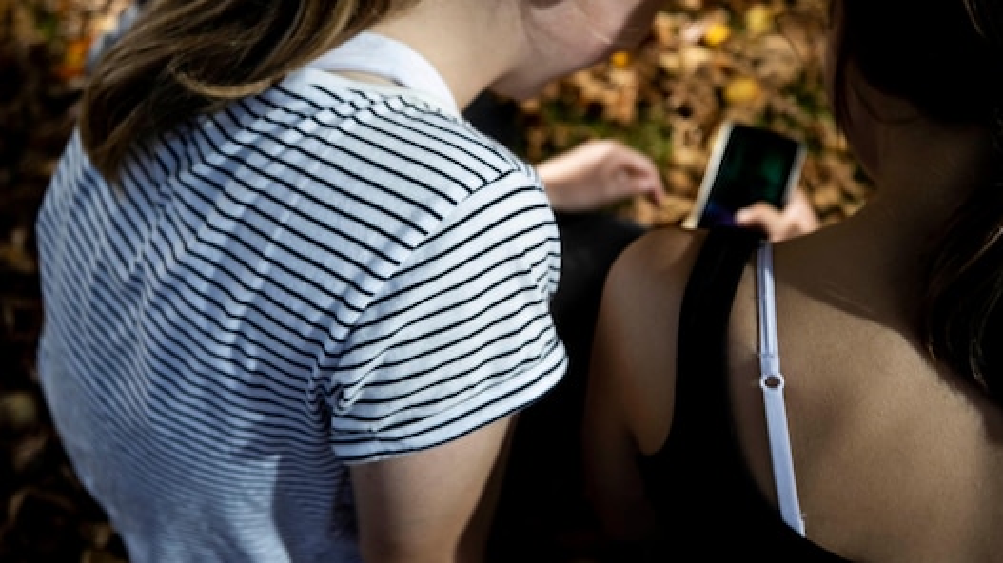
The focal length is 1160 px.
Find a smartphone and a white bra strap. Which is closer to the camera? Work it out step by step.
Smartphone: pixel (747, 174), depth: about 98.7 cm
White bra strap: pixel (777, 390), depth: about 57.1 cm
Comparison: 57.1 < 98.7
Answer: white bra strap
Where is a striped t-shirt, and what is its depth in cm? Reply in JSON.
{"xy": [284, 326], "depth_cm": 57.1}
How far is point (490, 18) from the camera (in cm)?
69.2
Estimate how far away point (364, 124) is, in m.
0.58
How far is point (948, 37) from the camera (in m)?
0.58
